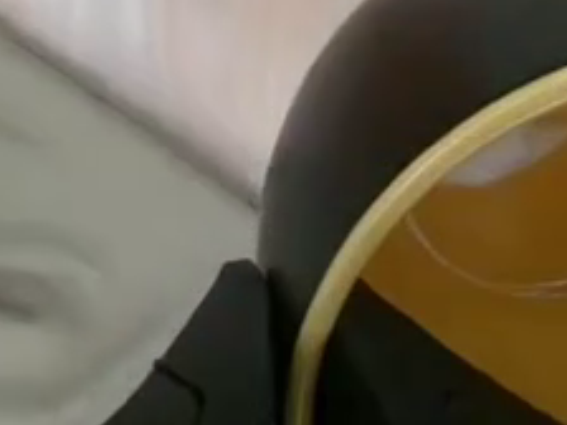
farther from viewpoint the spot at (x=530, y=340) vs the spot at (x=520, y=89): The spot at (x=530, y=340).
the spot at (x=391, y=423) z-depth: 6.8 centimeters.
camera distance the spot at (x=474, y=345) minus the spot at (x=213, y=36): -14.9 centimeters.
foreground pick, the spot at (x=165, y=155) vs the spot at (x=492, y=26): The spot at (x=492, y=26).
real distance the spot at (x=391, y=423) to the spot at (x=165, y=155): 24.4 centimeters.
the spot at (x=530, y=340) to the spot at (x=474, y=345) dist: 1.3 centimeters.
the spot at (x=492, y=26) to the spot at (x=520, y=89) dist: 1.3 centimeters.
